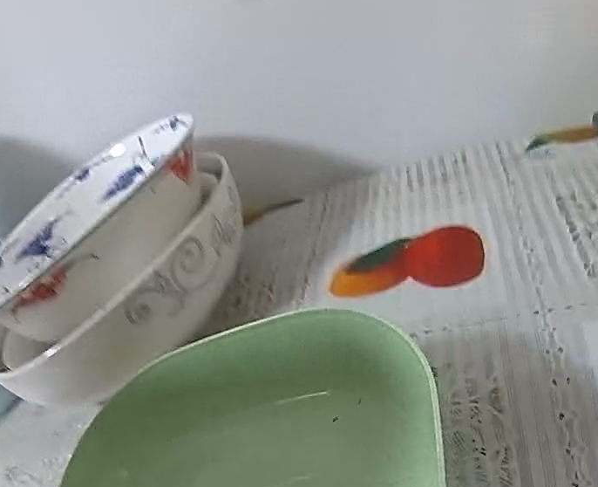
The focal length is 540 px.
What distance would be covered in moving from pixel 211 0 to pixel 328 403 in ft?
0.98

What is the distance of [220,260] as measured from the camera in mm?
287

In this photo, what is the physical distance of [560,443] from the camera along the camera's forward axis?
0.16 meters

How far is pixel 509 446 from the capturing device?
0.17 meters

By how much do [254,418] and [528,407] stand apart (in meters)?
0.10

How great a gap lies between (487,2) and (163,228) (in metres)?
0.24

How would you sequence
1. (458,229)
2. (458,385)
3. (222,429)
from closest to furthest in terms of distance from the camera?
(222,429), (458,385), (458,229)

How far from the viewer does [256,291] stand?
326 mm

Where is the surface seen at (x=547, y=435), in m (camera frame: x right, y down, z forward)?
(0.087, 0.066, 0.165)

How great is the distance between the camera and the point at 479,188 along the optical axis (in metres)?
0.32

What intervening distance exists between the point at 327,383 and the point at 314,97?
257 millimetres

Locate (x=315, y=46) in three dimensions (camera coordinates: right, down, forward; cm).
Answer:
(0.4, -13.7, 35.7)

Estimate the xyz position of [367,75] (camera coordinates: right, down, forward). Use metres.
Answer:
(0.041, -0.118, 0.362)

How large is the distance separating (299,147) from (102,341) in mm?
210

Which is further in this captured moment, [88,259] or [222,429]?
[88,259]

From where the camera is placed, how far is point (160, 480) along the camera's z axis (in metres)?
0.17

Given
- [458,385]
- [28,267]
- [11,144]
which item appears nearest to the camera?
[458,385]

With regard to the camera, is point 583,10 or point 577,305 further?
point 583,10

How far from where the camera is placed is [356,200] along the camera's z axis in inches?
14.32

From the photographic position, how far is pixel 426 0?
328 millimetres

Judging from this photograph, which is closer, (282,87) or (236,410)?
(236,410)

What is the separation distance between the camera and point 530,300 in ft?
0.73

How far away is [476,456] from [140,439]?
123 millimetres
